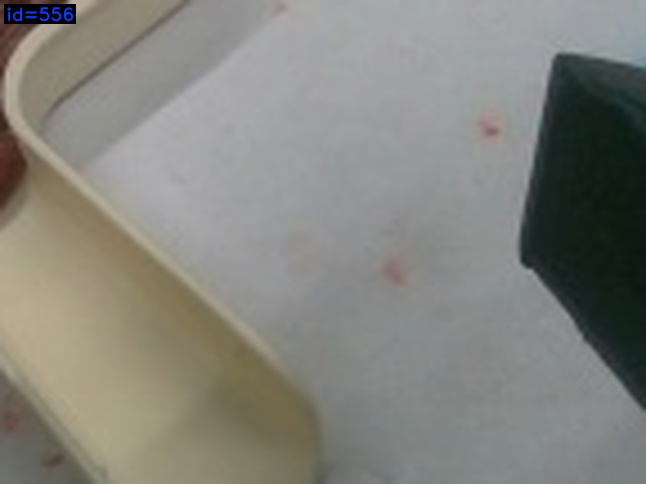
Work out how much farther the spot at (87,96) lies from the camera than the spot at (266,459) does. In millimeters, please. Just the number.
27
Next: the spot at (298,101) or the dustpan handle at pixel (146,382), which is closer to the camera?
dustpan handle at pixel (146,382)
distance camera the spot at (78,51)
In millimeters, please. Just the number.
156
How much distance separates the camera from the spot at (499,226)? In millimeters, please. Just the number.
152
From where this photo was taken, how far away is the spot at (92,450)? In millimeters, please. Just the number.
136
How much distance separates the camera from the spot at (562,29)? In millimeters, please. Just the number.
169
